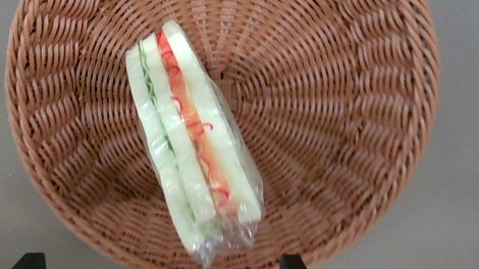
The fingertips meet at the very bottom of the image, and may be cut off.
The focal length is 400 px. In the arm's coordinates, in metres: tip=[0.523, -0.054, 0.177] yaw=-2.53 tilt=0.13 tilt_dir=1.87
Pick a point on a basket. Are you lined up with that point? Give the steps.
Basket: at (300, 6)
Going straight down, the gripper lands at: (178, 191)
Offset right in the picture: about 0.084 m
Offset up in the picture: about 0.102 m
Picture right, in the arm's axes = (cos(yaw), sin(yaw)) = (cos(-2.53), sin(-2.53)) = (-0.819, -0.574)
Picture up, in the arm's axes = (-sin(yaw), cos(yaw)) = (0.574, -0.819)
Move = offset right * picture right + offset up * picture up = 0.084 * (-0.819, -0.574) + 0.102 * (0.574, -0.819) = (-0.010, -0.132) m
Goal = tip + move = (0.523, -0.054) + (-0.010, -0.132) = (0.513, -0.186) m
Length of the move = sqrt((-0.010)^2 + (-0.132)^2) = 0.132 m
Lined up (within 0.02 m)? 0.132 >= 0.02, so no
